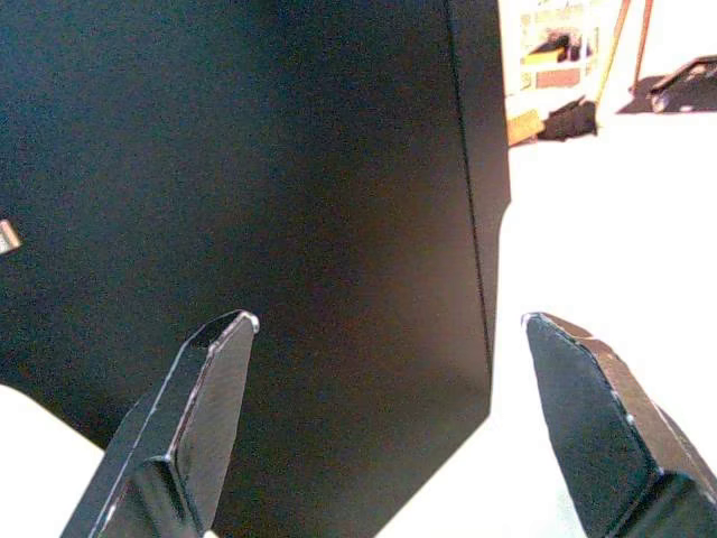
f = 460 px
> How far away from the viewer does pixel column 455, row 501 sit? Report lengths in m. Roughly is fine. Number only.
0.92
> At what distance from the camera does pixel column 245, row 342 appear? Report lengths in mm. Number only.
110
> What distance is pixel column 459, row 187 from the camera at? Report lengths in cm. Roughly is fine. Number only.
82
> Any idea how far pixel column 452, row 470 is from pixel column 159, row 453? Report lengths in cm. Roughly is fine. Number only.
101
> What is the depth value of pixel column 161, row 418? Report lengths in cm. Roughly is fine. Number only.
7
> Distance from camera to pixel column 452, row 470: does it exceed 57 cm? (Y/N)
Y
